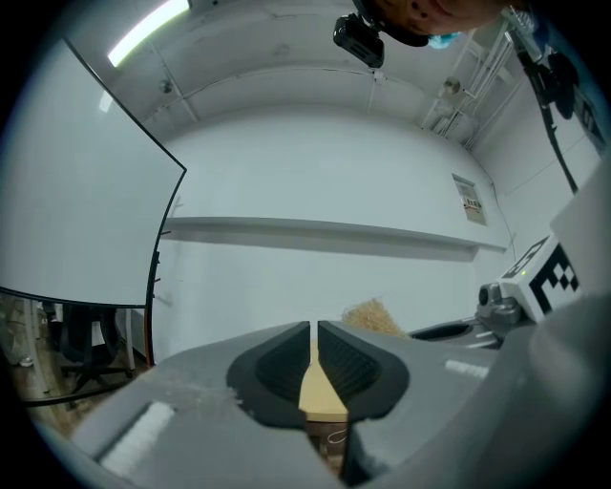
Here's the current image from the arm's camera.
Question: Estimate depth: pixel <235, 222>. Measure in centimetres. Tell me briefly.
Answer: Looking through the camera, pixel <235, 222> is about 105.9 cm away.

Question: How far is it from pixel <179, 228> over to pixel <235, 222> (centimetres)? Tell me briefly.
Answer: The segment joining pixel <179, 228> and pixel <235, 222> has a length of 62.9 cm.

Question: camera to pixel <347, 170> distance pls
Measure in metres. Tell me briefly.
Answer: The camera sees pixel <347, 170> at a depth of 0.946 m.

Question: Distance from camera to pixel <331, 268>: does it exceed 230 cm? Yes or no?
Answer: no

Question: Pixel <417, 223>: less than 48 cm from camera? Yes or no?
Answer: no

